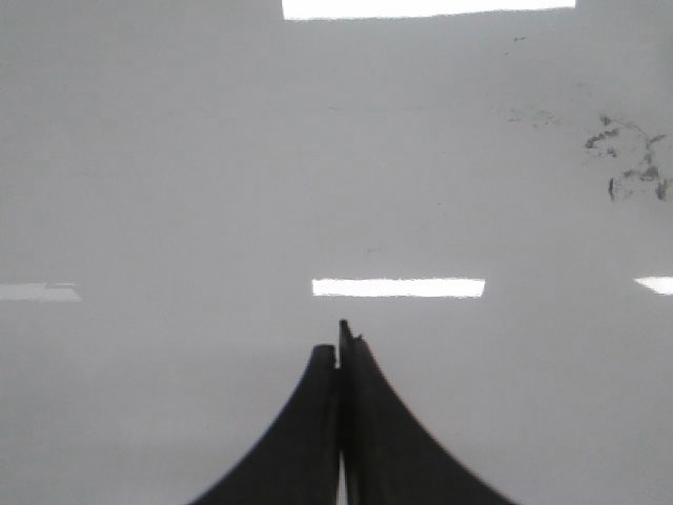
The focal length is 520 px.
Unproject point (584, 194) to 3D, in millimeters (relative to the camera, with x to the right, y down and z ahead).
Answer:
(165, -30, 342)

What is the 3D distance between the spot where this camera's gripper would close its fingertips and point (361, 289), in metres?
0.223

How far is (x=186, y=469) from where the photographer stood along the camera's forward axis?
327mm

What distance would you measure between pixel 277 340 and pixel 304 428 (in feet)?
0.861

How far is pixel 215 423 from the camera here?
331 millimetres

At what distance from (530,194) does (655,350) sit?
124mm

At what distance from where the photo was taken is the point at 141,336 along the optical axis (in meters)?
0.341

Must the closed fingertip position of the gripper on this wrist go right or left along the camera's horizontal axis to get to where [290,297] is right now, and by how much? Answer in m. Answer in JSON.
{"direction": "left", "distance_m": 0.031}

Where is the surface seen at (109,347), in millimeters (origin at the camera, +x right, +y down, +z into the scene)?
(-146, 70, 340)

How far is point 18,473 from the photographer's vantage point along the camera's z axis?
1.085 feet

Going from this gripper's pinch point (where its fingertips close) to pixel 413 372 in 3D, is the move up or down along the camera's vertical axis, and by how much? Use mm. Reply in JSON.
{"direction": "down", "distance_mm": 52}

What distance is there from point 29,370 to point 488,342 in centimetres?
29.7

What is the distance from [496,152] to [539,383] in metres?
0.152

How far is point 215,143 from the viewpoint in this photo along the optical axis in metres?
0.357

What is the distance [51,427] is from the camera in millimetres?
334

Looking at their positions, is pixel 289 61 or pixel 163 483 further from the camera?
pixel 289 61

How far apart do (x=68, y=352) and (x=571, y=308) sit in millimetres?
326

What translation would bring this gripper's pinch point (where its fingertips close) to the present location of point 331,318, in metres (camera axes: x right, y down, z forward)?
(-0.004, 0.019, 0.221)

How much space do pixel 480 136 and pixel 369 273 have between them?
4.68 inches

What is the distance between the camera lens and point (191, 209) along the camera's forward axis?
352 mm

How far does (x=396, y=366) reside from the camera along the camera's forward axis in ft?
1.088

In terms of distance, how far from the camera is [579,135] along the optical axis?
1.140 ft

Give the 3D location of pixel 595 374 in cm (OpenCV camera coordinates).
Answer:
(16.4, 8.3, 32.6)
